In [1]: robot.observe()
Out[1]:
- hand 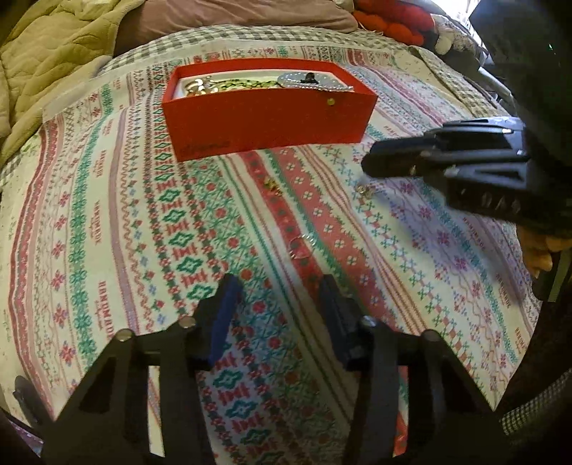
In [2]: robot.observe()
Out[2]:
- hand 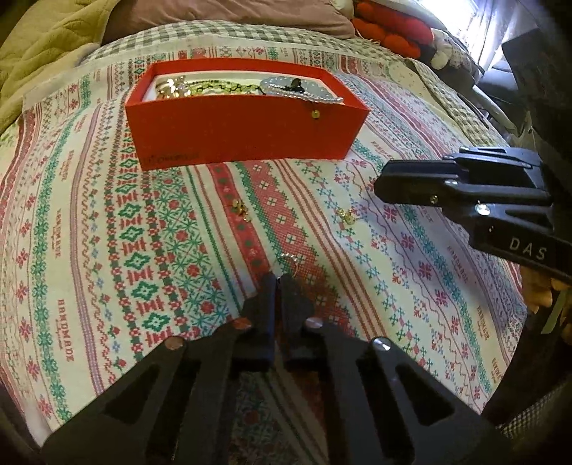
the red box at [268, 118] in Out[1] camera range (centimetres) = 15
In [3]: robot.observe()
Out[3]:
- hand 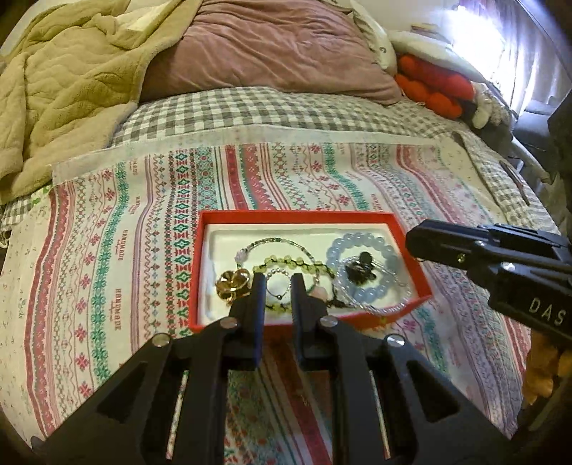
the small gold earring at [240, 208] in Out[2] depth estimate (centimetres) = 14
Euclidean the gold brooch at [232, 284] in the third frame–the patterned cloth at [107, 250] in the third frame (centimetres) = 16
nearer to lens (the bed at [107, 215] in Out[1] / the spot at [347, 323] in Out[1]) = spot at [347, 323] in Out[1]
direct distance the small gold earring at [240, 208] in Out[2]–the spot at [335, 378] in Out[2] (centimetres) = 11
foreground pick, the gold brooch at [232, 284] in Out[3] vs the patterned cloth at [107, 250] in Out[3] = gold brooch
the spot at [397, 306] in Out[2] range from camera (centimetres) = 12
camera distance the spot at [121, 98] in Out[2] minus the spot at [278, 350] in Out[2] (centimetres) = 8
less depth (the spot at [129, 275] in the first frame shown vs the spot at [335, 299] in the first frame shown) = spot at [335, 299] in the first frame shown
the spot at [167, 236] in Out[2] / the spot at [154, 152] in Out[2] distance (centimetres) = 6
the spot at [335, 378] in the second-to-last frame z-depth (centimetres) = 5
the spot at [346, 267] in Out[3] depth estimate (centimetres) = 16
